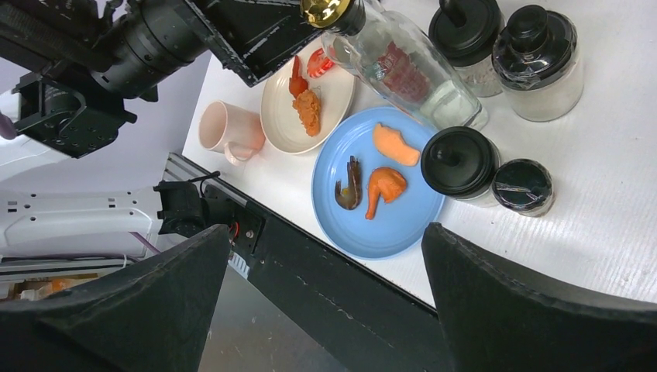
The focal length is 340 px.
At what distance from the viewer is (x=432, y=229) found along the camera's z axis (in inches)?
5.38

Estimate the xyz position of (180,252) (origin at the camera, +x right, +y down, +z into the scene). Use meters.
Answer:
(-0.047, 0.020, 0.104)

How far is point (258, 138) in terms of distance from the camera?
23.77 inches

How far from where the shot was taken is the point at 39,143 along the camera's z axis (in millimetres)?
301

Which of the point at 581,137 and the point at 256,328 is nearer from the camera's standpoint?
the point at 581,137

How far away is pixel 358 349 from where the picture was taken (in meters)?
0.45

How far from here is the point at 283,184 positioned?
575 millimetres

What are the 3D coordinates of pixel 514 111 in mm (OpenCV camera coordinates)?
(202, -84, 362)

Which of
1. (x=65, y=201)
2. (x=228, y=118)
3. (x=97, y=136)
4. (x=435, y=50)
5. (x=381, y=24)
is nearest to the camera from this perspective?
(x=381, y=24)

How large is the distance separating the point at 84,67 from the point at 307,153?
1.072ft

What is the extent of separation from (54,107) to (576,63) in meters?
0.43

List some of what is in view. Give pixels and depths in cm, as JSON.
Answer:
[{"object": "cream plate", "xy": [280, 116], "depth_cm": 58.7}, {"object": "pink mug", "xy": [220, 126], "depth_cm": 60.3}, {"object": "blue plate", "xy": [388, 228], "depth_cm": 43.2}]

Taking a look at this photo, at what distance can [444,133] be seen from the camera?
293 millimetres

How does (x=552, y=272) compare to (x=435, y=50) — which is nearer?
(x=435, y=50)

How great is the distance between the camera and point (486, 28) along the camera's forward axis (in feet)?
0.93

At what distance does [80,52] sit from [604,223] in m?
0.46

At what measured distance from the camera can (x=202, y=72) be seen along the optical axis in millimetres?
797

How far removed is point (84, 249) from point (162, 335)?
862mm
